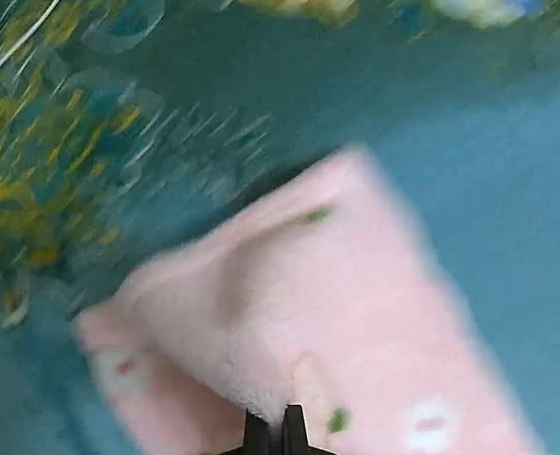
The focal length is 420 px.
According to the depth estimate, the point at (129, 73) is 10 in from the camera.
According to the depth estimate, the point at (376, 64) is 11 in from the camera.
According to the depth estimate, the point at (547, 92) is 11 in from the camera.
